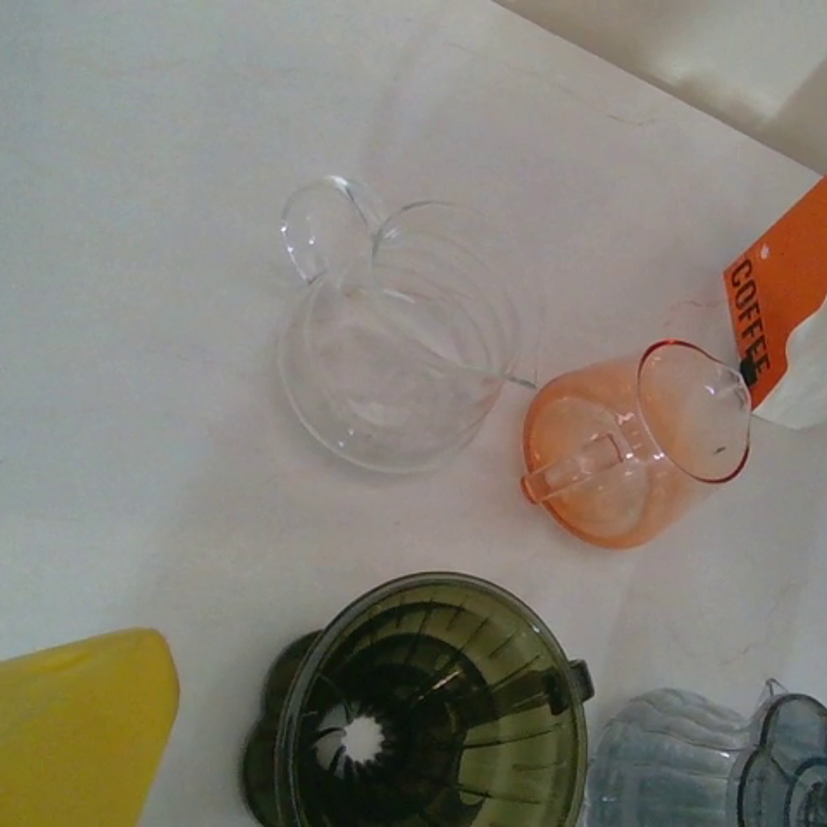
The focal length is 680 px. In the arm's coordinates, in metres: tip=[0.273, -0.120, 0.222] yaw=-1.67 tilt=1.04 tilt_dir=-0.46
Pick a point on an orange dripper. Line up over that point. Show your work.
Orange dripper: pixel (631, 448)
Where the gripper would land: (278, 721)
Gap right in the image ≈ 0.144 m
Gap up in the image ≈ 0.120 m
Image right, in the arm's axes = (cos(yaw), sin(yaw)) = (cos(-1.67), sin(-1.67)) = (-0.099, -0.995)
Image up, in the arm's axes = (-sin(yaw), cos(yaw)) = (0.995, -0.099)
Move = gap right × image right + gap up × image up = 0.144 × (-0.099, -0.995) + 0.120 × (0.995, -0.099) = (0.105, -0.155) m
New position = tip + move = (0.273, -0.120) + (0.105, -0.155) = (0.378, -0.275) m
Distance to move = √(0.105² + (-0.155)²) = 0.187 m
Already lined up (within 0.02 m)? 0.187 ≥ 0.02, so no
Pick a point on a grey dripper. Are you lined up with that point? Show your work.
Grey dripper: pixel (762, 776)
Where the gripper would land: (278, 721)
Gap right in the image ≈ 0.172 m
Gap up in the image ≈ -0.014 m
Image right, in the arm's axes = (cos(yaw), sin(yaw)) = (cos(-1.67), sin(-1.67)) = (-0.099, -0.995)
Image up, in the arm's axes = (-sin(yaw), cos(yaw)) = (0.995, -0.099)
Move = gap right × image right + gap up × image up = 0.172 × (-0.099, -0.995) + (-0.014) × (0.995, -0.099) = (-0.031, -0.170) m
New position = tip + move = (0.273, -0.120) + (-0.031, -0.170) = (0.242, -0.290) m
Distance to move = √((-0.031)² + (-0.170)²) = 0.173 m
Lined up (within 0.02 m)? 0.173 ≥ 0.02, so no
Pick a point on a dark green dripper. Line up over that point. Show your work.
Dark green dripper: pixel (435, 724)
Where the gripper would land: (278, 721)
Gap right in the image ≈ 0.075 m
Gap up in the image ≈ 0.004 m
Image right, in the arm's axes = (cos(yaw), sin(yaw)) = (cos(-1.67), sin(-1.67)) = (-0.099, -0.995)
Image up, in the arm's axes = (-sin(yaw), cos(yaw)) = (0.995, -0.099)
Move = gap right × image right + gap up × image up = 0.075 × (-0.099, -0.995) + 0.004 × (0.995, -0.099) = (-0.003, -0.075) m
New position = tip + move = (0.273, -0.120) + (-0.003, -0.075) = (0.270, -0.195) m
Distance to move = √((-0.003)² + (-0.075)²) = 0.075 m
Already lined up (within 0.02 m)? 0.075 ≥ 0.02, so no
